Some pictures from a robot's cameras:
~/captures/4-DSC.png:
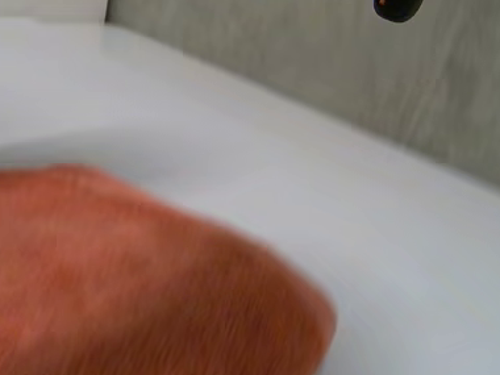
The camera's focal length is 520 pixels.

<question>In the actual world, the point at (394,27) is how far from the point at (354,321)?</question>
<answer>Roughly 44.0 cm.</answer>
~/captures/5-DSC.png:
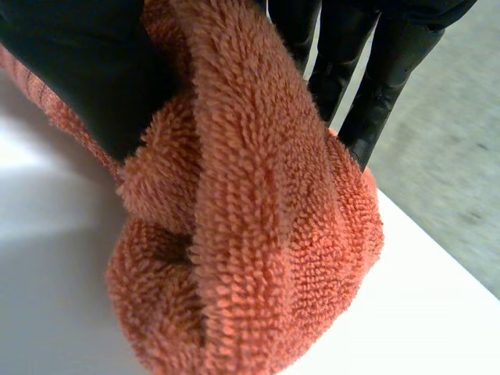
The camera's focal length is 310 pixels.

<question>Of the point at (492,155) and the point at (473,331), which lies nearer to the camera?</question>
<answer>The point at (473,331).</answer>
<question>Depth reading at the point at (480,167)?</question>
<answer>Roughly 51.5 cm.</answer>
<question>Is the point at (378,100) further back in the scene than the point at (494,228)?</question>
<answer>No.</answer>
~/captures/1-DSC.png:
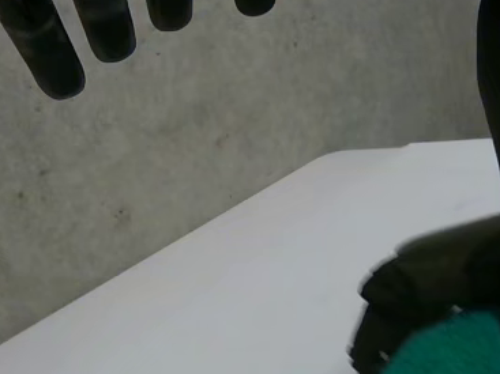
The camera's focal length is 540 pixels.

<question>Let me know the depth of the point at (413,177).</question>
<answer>Roughly 72.7 cm.</answer>
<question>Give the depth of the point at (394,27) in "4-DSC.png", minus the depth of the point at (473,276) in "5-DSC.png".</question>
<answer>13.2 cm.</answer>
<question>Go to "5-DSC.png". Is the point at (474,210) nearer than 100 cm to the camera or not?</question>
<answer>Yes.</answer>
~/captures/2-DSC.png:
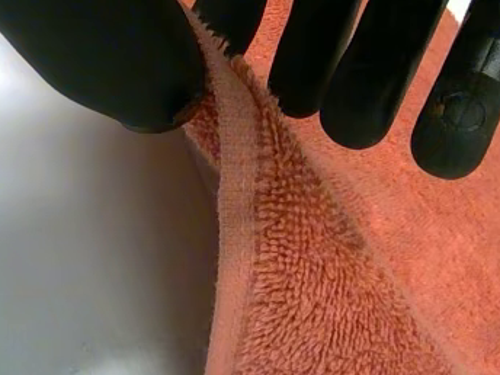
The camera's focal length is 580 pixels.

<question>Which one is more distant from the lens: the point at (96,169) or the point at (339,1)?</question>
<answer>The point at (96,169).</answer>
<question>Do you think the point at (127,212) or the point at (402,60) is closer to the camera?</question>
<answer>The point at (402,60).</answer>
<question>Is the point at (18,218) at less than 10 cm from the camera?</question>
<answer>No.</answer>
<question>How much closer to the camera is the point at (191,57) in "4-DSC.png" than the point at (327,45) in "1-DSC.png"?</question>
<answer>20.3 cm.</answer>
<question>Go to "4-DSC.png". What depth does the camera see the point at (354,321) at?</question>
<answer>Roughly 32.4 cm.</answer>
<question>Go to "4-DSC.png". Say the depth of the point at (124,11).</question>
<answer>Roughly 89.3 cm.</answer>
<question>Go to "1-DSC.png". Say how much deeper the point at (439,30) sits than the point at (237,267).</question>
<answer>Roughly 67.5 cm.</answer>
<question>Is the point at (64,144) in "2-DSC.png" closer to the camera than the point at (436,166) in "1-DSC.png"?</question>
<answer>Yes.</answer>
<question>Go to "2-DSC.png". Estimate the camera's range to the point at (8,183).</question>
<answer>Roughly 16.1 cm.</answer>
